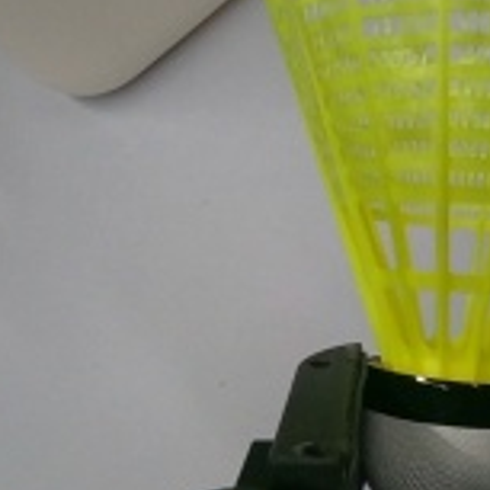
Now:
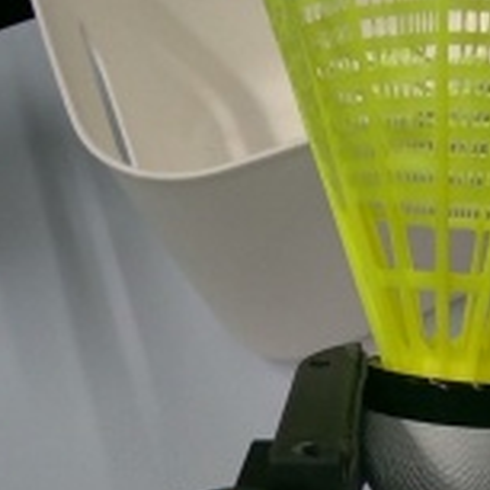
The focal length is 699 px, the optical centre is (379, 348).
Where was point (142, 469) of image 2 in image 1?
[3, 258]
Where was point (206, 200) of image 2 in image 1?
out of view
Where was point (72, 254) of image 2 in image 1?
out of view
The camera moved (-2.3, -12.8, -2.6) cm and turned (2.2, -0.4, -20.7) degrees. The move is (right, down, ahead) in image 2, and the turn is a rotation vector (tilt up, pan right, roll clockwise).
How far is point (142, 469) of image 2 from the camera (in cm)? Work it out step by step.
Same point in image 1: (3, 258)
Lens distortion: small
Without the rotation = (3, 258) rotated by (-2.2, 0.4, 20.7) degrees = (63, 160)
Shift in y = 160 - 469 = -309 px
Pixels from centre = 160 - 348 = -188 px
Depth = (focal length × move down - pixels from centre × move ahead) / shift = (699 × (-12.8) - (-188) × (-2.6)) / (-309) = (-8947.2 - 488.8) / (-309) = -9436 / (-309) = 30.5 cm
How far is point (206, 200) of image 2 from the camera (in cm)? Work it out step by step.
Same point in image 1: out of view, so can't triangulate
Depth by eye ≈ 19.0 cm
